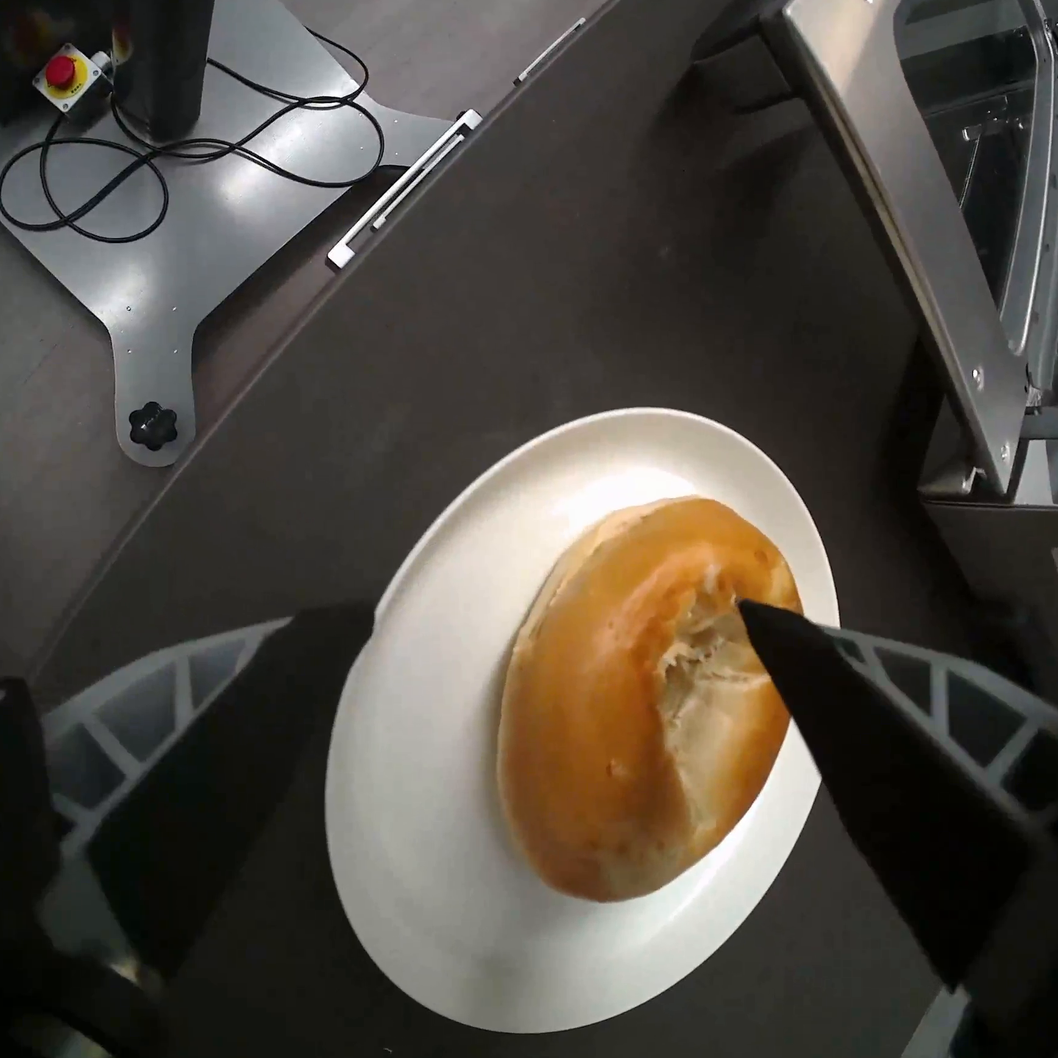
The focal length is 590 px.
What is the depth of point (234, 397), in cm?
12.6
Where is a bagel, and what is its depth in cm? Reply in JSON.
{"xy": [617, 712], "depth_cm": 12.8}
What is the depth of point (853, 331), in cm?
25.5
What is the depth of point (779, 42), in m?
0.127
